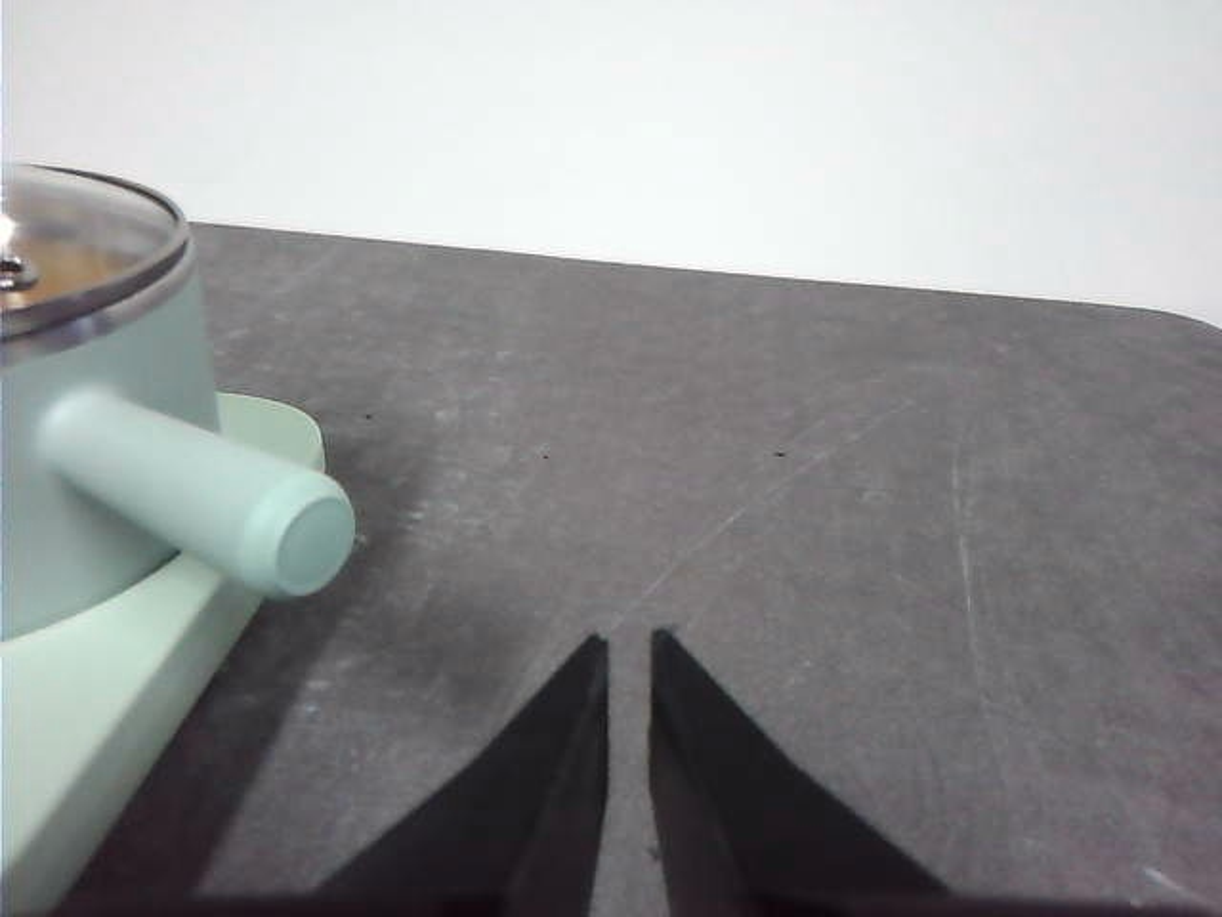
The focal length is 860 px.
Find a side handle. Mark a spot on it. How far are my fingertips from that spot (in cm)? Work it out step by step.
Where the fingertips would meet: pixel (633, 662), depth ≈ 12.3 cm
Side handle: pixel (193, 497), depth ≈ 20.4 cm
Ahead = object depth − fingertip depth = 20.4 − 12.3 = 8.1 cm
Right of the fingertips ≈ -10.3 cm
Down from the fingertips ≈ -2.0 cm
Straight-line distance = √(ahead² + right² + down²) = √(8.1² + (-10.3)² + (-2.0)²) = 13.3 cm
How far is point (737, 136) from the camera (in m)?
0.665
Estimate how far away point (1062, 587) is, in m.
0.388
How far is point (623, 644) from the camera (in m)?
0.335
